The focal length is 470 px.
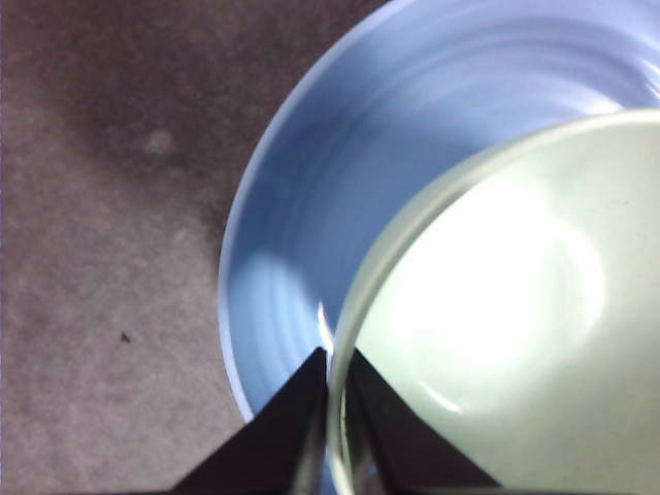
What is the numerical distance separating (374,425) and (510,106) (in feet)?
0.37

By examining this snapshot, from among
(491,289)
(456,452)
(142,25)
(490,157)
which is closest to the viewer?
(456,452)

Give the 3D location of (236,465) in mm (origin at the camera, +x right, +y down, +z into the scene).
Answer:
(-16, 33, 72)

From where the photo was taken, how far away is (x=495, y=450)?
159mm

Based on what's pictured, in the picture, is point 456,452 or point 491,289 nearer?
point 456,452

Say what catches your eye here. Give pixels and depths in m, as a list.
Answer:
- bowl (495,310): 0.166 m
- plate (340,175): 0.152 m

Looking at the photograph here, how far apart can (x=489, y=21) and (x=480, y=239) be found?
2.61 inches

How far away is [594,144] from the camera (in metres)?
0.12

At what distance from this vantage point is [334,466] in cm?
10.6

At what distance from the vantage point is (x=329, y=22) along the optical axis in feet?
0.47

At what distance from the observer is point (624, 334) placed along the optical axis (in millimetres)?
162

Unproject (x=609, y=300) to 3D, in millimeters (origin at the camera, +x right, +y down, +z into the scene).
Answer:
(94, 18, 163)

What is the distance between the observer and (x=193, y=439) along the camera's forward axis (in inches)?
7.00

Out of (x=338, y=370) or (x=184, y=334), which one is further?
(x=184, y=334)

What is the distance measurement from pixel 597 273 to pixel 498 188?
0.164 feet

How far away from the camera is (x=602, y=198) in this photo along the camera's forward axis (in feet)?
0.47

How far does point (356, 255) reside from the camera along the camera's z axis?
6.33 inches

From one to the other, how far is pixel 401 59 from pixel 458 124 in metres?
0.03
